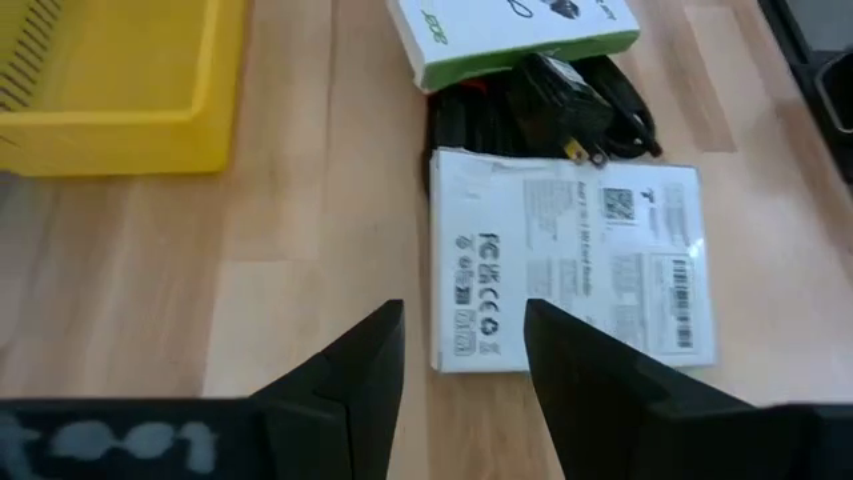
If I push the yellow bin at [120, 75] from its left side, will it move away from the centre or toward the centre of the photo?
Toward the centre.
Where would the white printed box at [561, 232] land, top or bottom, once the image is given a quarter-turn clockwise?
Bottom.
